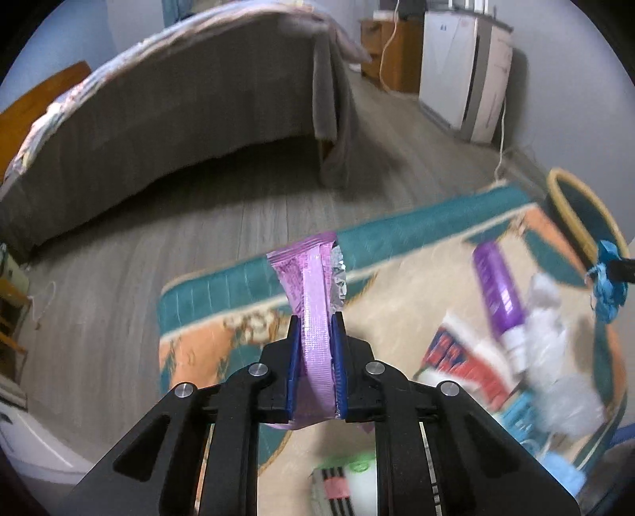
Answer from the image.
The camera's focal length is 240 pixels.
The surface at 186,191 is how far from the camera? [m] About 0.710 m
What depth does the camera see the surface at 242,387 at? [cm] About 6.4 cm
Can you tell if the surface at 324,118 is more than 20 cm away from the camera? Yes
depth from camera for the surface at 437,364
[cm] About 15.2 cm
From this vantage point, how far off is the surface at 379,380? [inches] About 2.7 in
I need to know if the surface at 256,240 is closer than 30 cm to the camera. No
